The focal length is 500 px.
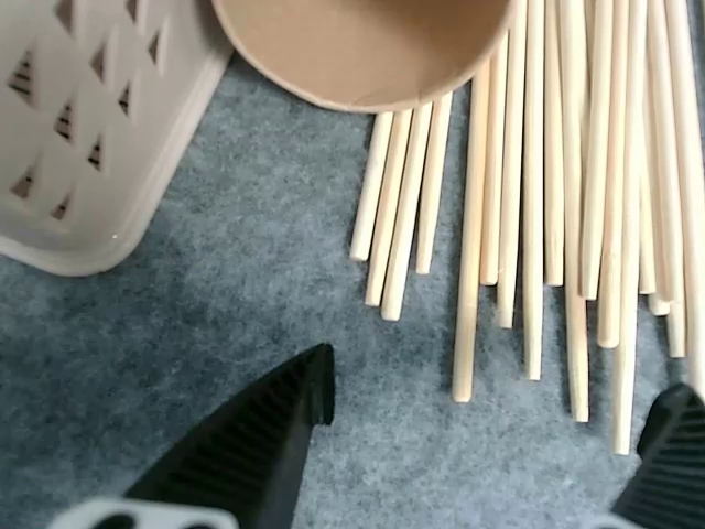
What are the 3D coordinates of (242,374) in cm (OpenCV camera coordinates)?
(-3.5, 3.1, 14.1)

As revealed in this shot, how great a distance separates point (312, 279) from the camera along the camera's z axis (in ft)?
0.485

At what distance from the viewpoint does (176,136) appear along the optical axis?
150mm

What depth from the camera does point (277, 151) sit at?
15.5 centimetres

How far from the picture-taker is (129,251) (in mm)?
143

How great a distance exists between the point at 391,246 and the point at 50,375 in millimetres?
101

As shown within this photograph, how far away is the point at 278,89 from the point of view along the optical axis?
159 mm

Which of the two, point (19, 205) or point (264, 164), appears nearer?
point (19, 205)

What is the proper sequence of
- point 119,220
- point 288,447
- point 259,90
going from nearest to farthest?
point 288,447
point 119,220
point 259,90

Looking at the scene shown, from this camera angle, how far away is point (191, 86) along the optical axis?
0.151 metres

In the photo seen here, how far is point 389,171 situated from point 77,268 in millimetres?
93

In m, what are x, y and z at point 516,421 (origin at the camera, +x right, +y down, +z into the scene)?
(0.044, 0.046, 0.145)

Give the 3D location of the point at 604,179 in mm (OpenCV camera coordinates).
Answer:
(74, -27, 155)

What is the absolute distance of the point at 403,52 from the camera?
16.0 centimetres

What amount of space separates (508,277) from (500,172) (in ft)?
0.109

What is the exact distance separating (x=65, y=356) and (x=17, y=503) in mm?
39

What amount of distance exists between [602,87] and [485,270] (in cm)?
7.3

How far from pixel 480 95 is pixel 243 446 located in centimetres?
12.7

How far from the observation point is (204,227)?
0.486ft

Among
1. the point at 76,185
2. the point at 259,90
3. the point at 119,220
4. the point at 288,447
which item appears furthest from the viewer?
the point at 259,90

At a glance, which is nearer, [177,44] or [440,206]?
[177,44]

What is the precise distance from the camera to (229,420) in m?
0.097
